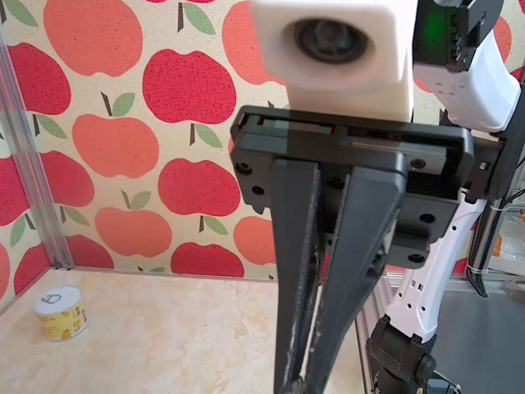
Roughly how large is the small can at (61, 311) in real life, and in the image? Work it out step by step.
Real size ≈ 9.3 cm
Opposite edges: (52, 288), (72, 336)
Size in pixels = √((72 − 52)² + (336 − 288)²) = 52 px
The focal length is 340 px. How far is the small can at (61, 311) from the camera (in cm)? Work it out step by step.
Depth = focal length × real size ÷ size in pixels = 340 × 9.3 ÷ 52 = 60.8 cm
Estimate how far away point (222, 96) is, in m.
0.673
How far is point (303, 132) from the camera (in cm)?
14.7
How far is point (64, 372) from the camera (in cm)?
56.9
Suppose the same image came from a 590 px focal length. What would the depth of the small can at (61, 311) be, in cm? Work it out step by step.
Depth = focal length × real size ÷ size in pixels = 590 × 9.3 ÷ 52 = 105.5 cm
